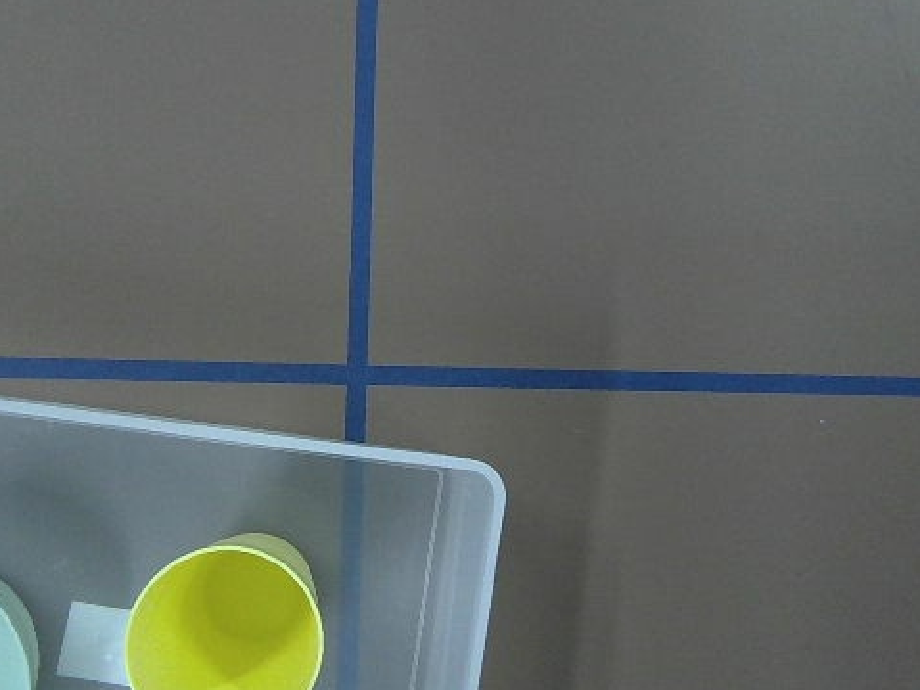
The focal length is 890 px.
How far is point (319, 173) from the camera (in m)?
0.445
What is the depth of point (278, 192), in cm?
44.3
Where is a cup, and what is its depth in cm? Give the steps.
Pixel: (225, 637)
Edges: (127, 667), (321, 619)
Apparent size = sqrt((321 - 127)^2 + (667 - 619)^2) = 200 px
True size ≈ 8.9 cm
Distance from the camera = focal length * true size / apparent size = 890 * 8.9 / 200 = 39.6 cm
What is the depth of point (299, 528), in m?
0.434
